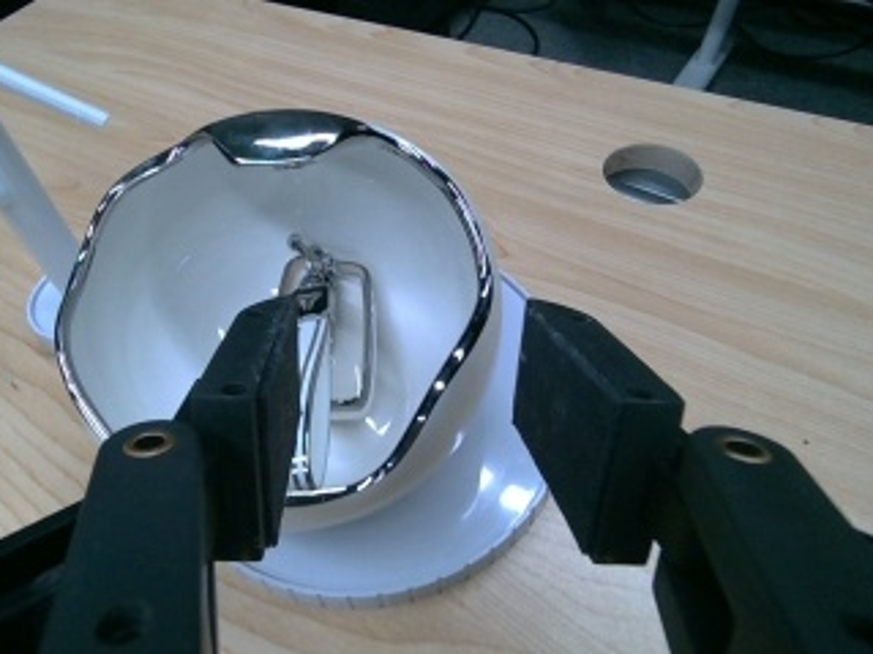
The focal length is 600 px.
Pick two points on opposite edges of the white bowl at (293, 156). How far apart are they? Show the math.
Actual size ~ 13.2 cm
Edge pixels: (96, 211), (478, 399)
Size in pixels = sqrt((478 - 96)**2 + (399 - 211)**2) = 426 px
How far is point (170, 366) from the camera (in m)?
0.226
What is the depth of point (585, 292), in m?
0.273
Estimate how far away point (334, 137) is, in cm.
17.0
